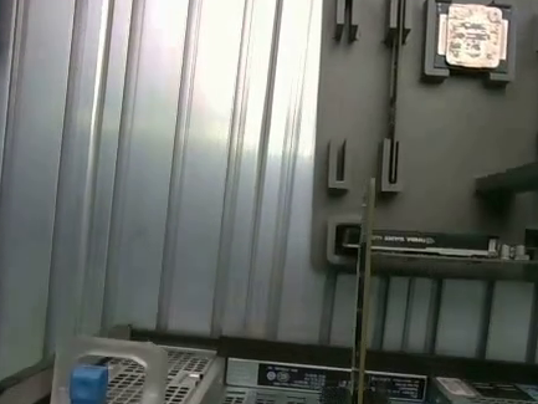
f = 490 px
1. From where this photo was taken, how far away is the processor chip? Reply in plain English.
In camera coordinates, the processor chip has a depth of 34.0 cm.
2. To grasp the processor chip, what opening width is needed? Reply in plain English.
The processor chip is roughly 4.3 cm across.
